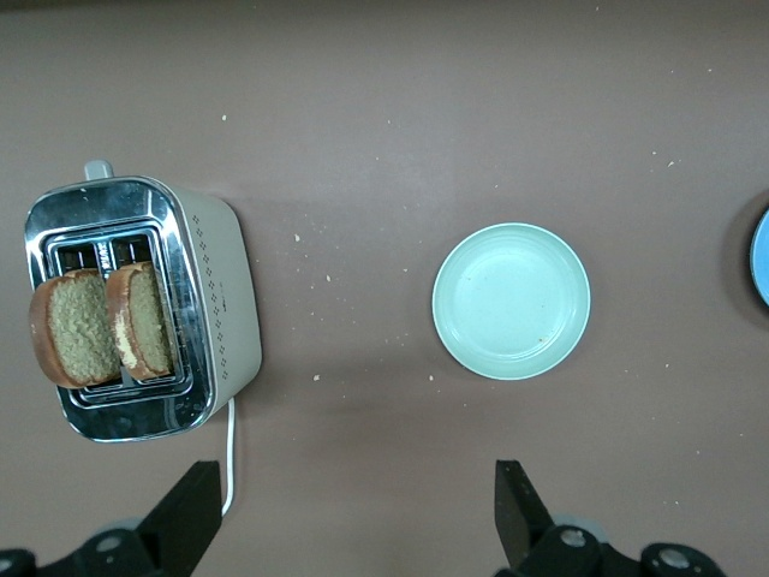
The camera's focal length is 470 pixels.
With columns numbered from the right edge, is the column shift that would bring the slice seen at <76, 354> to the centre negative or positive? negative
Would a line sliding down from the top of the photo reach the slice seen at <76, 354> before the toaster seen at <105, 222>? no
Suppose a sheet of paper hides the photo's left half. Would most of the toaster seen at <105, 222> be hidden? yes
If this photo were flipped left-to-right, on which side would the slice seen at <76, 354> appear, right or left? right
